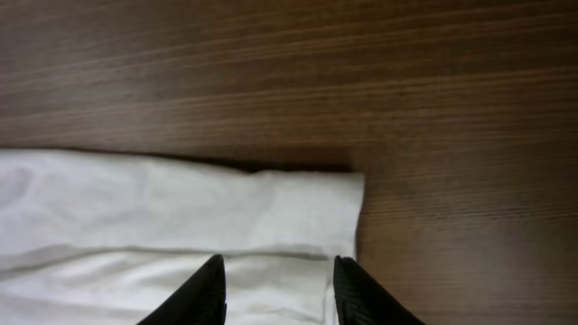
L/R of the white fabric at pixel [117, 220] w.r.t. gripper: left
jaw tips to the white fabric at pixel [117, 220] forward along the approach axis (cm): 8.5
